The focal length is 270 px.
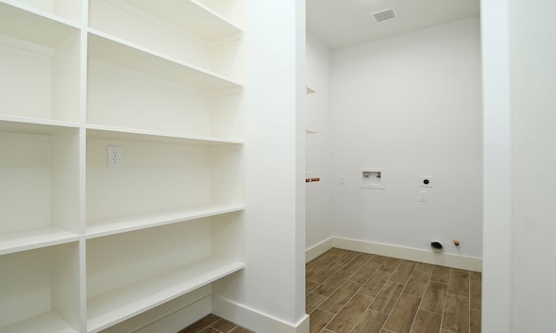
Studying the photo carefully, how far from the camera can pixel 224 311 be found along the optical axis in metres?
1.90

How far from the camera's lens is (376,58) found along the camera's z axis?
3336 millimetres

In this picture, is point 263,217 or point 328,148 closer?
point 263,217

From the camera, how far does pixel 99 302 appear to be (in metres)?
1.29

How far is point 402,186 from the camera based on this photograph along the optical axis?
3.19m

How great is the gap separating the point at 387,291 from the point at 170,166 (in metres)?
2.10

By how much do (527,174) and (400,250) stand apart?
2.43m

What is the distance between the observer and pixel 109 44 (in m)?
1.20

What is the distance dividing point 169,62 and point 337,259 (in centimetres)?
273

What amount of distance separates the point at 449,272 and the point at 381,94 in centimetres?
211

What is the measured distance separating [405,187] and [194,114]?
2540mm

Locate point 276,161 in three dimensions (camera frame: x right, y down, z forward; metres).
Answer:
(-0.01, -0.03, 1.69)

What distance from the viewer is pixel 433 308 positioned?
2072mm

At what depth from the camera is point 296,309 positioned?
162cm

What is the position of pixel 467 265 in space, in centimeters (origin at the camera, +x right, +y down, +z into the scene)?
(201, 105, 285)

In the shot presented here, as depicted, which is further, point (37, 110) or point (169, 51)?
point (169, 51)

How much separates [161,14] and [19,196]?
4.05ft

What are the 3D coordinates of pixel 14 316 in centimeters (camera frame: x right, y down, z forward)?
(-112, 64, 111)

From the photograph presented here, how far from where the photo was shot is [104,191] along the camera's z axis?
1406 mm

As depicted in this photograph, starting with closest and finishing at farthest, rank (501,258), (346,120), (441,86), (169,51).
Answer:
(501,258) → (169,51) → (441,86) → (346,120)

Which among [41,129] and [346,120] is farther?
[346,120]

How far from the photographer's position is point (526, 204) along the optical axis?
102 cm

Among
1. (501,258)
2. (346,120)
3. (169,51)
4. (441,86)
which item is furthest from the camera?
(346,120)
